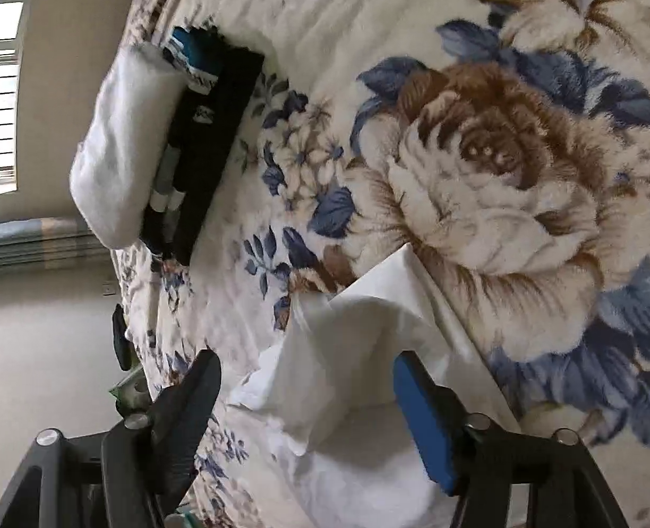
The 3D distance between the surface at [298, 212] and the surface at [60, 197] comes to 179.0 cm.
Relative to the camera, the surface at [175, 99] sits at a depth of 31.1 cm.
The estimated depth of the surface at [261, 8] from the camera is 31.7 cm.
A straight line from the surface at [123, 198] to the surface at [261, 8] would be 31.2 cm long.
